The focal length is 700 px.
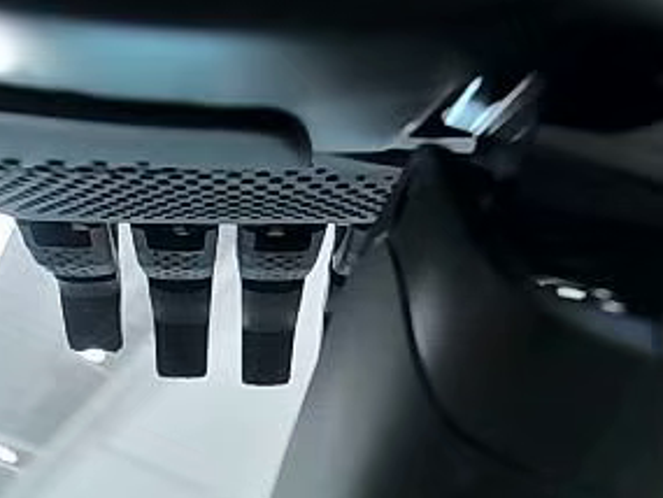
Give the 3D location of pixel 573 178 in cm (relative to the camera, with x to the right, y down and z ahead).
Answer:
(1.8, -0.5, 5.7)

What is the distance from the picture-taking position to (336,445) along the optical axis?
0.064 metres

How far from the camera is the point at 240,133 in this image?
6.3 cm

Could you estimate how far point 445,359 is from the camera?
56mm

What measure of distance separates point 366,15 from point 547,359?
0.028 m

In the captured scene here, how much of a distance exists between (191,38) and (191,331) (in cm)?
15.7

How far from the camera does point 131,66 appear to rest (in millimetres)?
53

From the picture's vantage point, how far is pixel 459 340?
0.056 metres

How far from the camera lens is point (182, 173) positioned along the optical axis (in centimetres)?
8.1

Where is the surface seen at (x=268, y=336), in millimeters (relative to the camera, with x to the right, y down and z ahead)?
(-17, 24, 192)

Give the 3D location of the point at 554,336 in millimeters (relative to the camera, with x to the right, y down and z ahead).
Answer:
(16, 7, 54)

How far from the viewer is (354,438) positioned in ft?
0.204

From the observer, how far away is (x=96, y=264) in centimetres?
14.4

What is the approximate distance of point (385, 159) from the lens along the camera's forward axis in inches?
3.18

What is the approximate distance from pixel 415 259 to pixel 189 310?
0.138m

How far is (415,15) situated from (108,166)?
4.0cm
